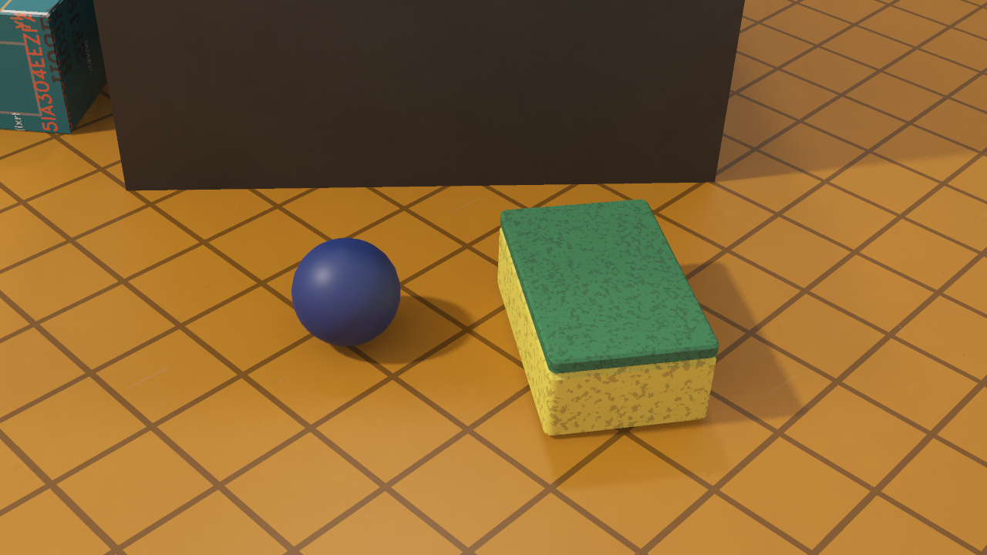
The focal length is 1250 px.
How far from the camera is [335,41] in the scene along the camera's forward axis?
0.508 meters

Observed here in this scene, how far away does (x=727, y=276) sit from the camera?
0.508 meters

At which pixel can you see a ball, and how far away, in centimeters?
(345, 291), 44.0 centimeters

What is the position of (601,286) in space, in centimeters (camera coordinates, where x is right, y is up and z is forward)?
(3.8, -0.3, 44.2)

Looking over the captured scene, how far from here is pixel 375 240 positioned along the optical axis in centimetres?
52.0

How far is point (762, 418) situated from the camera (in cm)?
44.2

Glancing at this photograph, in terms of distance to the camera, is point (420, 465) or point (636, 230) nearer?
point (420, 465)

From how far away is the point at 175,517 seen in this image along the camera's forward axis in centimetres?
39.7

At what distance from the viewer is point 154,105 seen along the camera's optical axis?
0.519 metres

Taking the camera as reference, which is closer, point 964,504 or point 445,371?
point 964,504

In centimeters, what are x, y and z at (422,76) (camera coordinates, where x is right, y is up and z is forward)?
(-3.0, 8.4, 52.1)

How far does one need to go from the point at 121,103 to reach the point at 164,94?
0.73 inches

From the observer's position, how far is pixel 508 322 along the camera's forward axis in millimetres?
480

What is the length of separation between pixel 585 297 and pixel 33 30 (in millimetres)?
282

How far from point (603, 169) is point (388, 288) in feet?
0.483

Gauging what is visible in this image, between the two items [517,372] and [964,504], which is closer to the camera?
[964,504]

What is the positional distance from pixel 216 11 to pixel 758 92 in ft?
0.917

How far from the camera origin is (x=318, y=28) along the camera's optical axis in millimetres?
504
